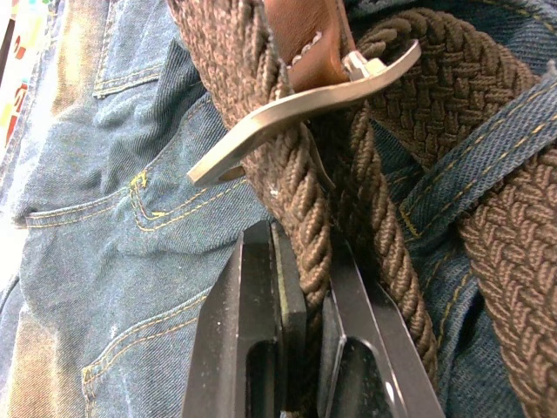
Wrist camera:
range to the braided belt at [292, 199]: 2.5 in
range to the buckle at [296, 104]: 2.3 in
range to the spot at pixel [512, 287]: 2.8 in
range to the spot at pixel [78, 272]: 8.2 in
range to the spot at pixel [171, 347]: 5.4 in
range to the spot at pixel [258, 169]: 2.8 in
